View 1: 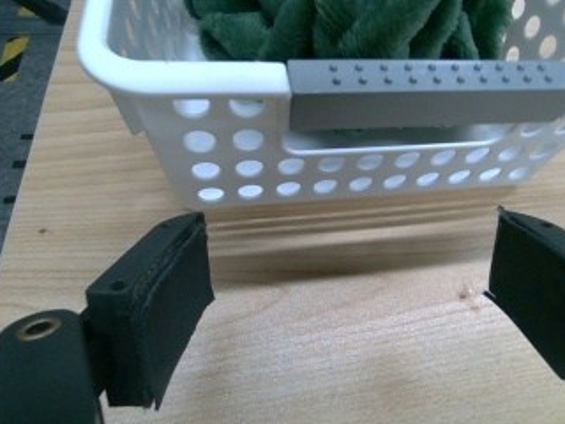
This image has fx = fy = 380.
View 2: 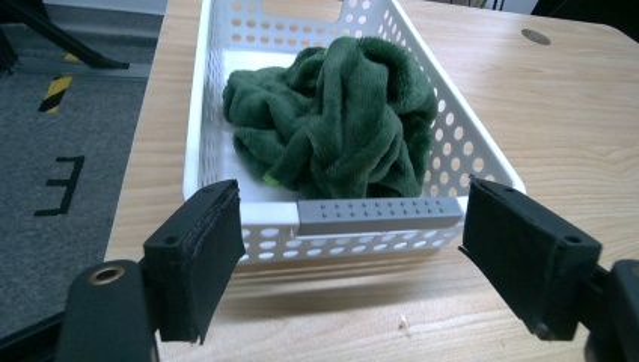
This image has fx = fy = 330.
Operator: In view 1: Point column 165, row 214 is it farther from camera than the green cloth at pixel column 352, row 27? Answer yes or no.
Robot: yes
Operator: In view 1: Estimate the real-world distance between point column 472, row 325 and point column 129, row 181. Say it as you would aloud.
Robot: fifteen centimetres
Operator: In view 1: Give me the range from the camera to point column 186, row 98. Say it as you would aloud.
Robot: nine centimetres
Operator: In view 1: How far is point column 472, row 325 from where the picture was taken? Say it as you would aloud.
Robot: fourteen centimetres
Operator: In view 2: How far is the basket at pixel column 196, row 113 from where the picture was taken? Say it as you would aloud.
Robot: sixteen centimetres
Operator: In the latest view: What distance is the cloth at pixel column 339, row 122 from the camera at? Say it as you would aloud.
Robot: eighteen centimetres
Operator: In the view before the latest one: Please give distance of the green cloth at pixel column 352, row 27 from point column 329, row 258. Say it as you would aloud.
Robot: eight centimetres
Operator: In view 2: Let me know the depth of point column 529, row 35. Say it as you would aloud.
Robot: fifty-two centimetres
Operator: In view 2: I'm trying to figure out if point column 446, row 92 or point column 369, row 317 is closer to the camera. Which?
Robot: point column 369, row 317
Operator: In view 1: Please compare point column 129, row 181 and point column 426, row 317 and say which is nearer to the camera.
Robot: point column 426, row 317
